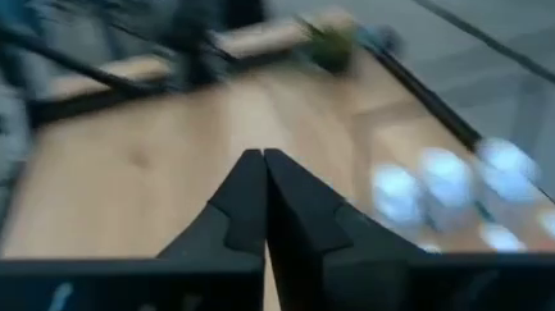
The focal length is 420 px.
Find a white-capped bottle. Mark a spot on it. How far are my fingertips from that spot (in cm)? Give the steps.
Where the fingertips would meet: at (269, 167), depth ~ 10.9 cm
White-capped bottle: at (508, 169), depth ~ 41.6 cm
Forward = object depth - fingertip depth = 41.6 - 10.9 = 30.7 cm
Right of the fingertips ~ 27.2 cm
Down from the fingertips ~ 5.5 cm
Total distance = sqrt(forward**2 + right**2 + down**2) = sqrt(30.7**2 + 27.2**2 + 5.5**2) = 41.4 cm
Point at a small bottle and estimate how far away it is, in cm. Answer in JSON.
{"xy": [445, 170], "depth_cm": 42.2}
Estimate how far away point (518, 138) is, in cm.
169.8
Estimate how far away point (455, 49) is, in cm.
231.7
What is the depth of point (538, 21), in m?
2.38
